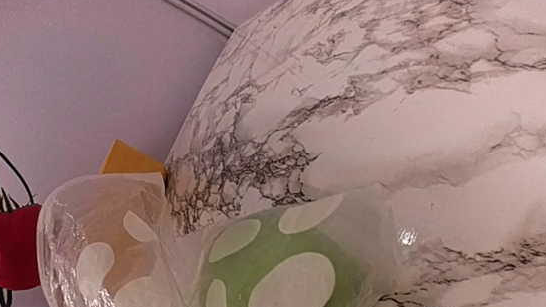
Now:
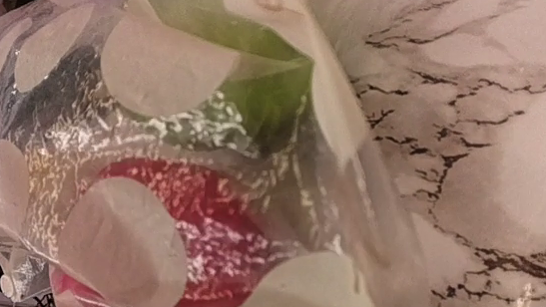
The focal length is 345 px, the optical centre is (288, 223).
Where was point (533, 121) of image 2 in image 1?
out of view
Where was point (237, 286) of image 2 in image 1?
out of view
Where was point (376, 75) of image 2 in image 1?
out of view
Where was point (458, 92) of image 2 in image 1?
out of view
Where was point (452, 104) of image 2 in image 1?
out of view
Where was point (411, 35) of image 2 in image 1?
[424, 304]
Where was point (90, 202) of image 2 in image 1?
out of view
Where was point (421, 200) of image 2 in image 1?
out of view
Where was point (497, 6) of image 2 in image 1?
[489, 294]
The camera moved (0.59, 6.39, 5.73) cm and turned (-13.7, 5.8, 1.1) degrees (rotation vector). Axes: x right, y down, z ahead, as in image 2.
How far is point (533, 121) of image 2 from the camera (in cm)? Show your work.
In image 1: out of view, so can't triangulate
Depth ~ 7.0 cm
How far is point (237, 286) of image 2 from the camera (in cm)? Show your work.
In image 1: out of view, so can't triangulate
Depth ~ 8.7 cm
